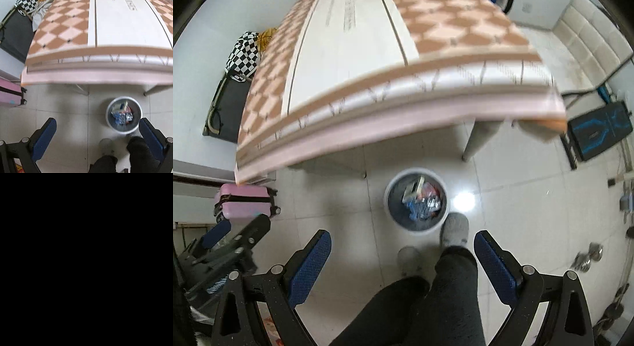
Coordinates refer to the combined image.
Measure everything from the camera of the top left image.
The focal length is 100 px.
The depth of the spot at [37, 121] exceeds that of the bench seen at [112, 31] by 715 millimeters.
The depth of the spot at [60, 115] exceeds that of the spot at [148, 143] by 841 millimeters.
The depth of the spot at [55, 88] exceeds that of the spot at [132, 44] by 788 millimeters.
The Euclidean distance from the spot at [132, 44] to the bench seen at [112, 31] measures 65 millimeters.
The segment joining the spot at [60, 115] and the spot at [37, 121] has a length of 294 millimeters.
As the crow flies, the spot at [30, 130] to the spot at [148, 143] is 1194 millimeters.
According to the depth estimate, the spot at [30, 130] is 937 millimeters from the camera.
